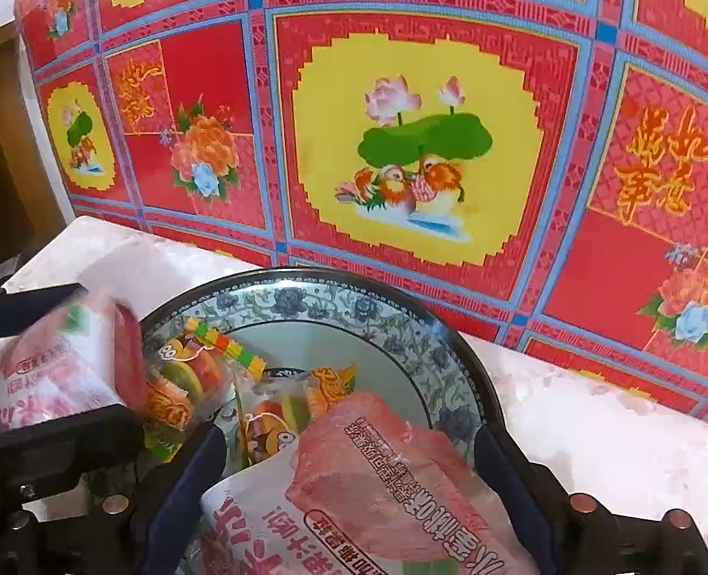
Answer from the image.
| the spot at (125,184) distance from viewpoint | 26.4 cm |
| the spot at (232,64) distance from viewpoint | 16.3 cm |
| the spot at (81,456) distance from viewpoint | 7.4 cm |
